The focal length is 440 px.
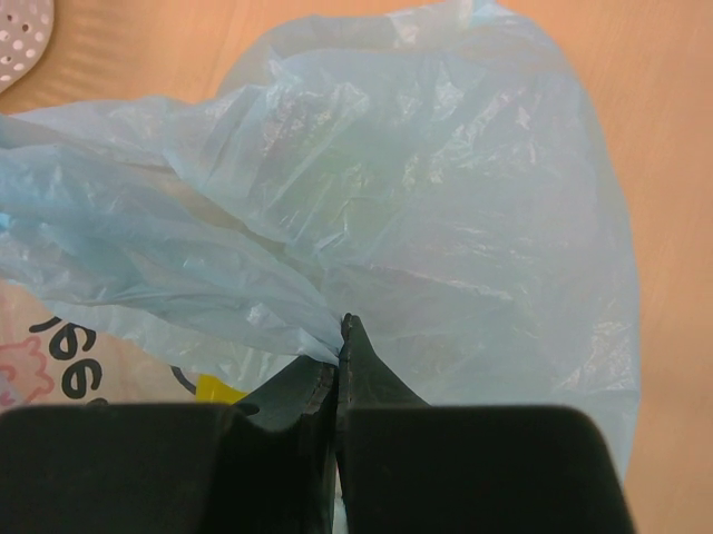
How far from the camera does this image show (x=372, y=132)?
25.1cm

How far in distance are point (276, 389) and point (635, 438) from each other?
0.914ft

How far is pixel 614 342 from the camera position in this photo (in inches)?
10.32

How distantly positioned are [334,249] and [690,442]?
252 mm

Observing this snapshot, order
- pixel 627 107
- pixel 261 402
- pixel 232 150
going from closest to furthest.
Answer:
pixel 261 402, pixel 232 150, pixel 627 107

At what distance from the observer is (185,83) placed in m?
0.280

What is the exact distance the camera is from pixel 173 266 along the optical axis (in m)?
0.173

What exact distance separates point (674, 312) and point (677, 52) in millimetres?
158

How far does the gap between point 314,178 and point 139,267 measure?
0.108 metres

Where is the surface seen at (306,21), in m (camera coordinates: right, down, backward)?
(-0.031, -0.149, -0.261)

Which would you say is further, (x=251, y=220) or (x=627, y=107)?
(x=627, y=107)

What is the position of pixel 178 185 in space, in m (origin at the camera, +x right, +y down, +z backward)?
(-0.090, -0.042, -0.219)

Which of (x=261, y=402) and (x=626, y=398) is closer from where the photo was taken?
(x=261, y=402)

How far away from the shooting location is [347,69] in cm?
24.8

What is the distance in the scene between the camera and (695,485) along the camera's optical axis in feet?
0.894

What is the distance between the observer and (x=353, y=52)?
0.251 meters

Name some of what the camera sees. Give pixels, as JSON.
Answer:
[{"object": "bag", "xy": [279, 278]}]

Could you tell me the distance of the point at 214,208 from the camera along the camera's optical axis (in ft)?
0.733
